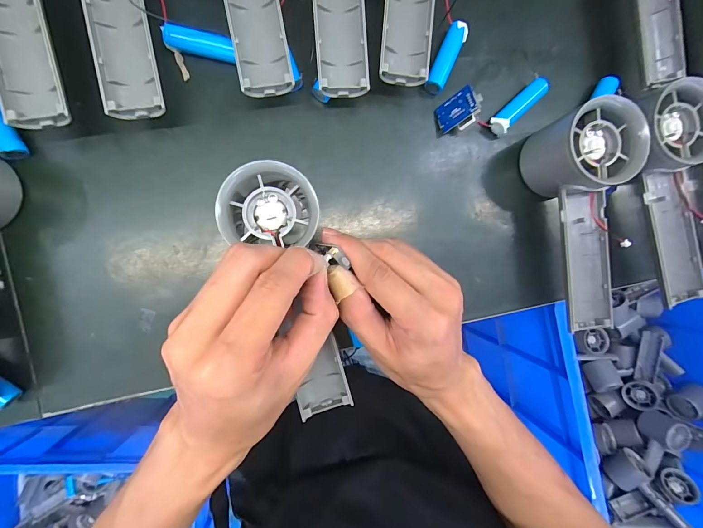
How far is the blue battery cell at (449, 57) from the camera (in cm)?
24.9
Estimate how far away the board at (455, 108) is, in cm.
24.5
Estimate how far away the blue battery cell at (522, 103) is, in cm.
25.6
